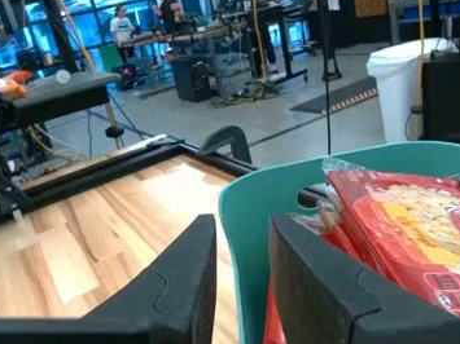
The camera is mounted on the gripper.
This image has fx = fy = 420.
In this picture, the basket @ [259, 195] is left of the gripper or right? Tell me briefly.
right
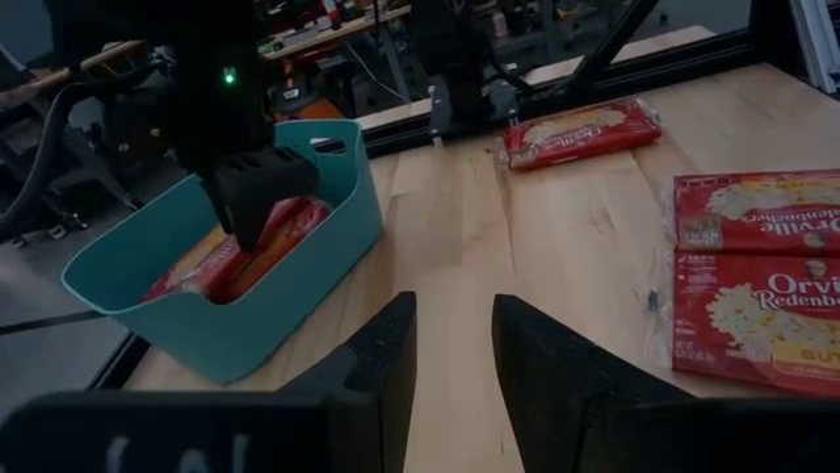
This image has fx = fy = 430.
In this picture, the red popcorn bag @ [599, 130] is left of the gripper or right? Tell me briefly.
right
